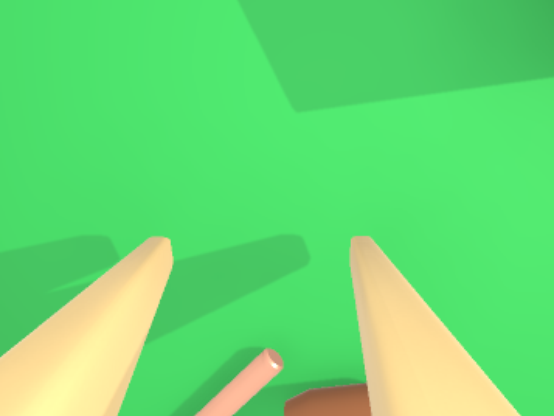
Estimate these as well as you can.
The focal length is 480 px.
Pixel (x=233, y=112) appears at a camera distance of 4.7 inches.
The plug at (x=329, y=415) appears at a camera distance of 4.8 inches.
The direct distance between pixel (x=340, y=36) and the plug at (x=329, y=415) works out to 3.7 inches.
